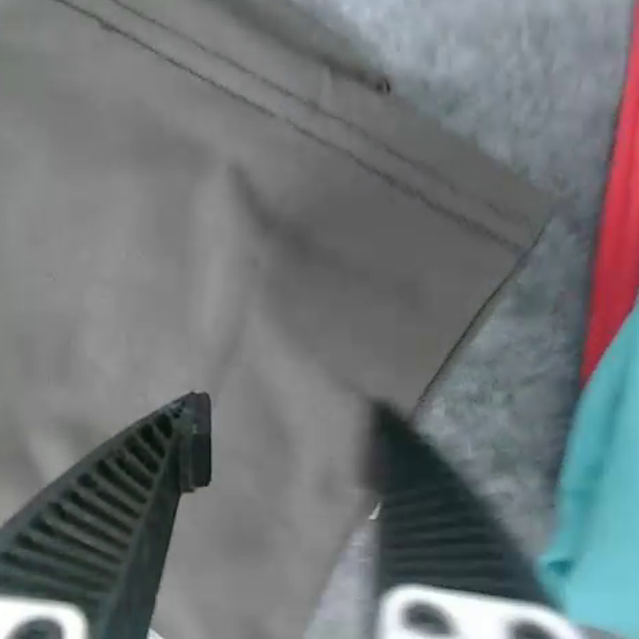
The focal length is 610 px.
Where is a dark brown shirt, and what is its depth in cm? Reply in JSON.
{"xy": [148, 258], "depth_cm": 19.5}
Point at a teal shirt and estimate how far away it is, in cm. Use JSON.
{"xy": [623, 518], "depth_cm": 14.3}
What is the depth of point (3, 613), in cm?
7.1
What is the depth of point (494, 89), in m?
0.181
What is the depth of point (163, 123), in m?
0.191
